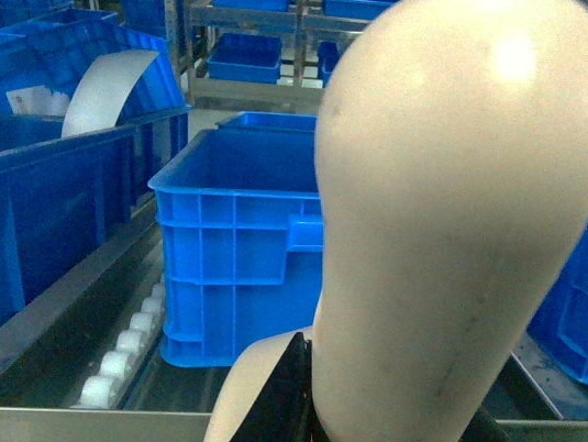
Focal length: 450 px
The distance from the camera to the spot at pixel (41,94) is 772 mm.
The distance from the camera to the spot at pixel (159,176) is 409 mm.
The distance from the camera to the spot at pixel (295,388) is 70 mm.
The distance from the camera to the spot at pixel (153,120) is 840 mm.
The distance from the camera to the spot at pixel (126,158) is 679 mm.
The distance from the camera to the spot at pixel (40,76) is 773 mm.
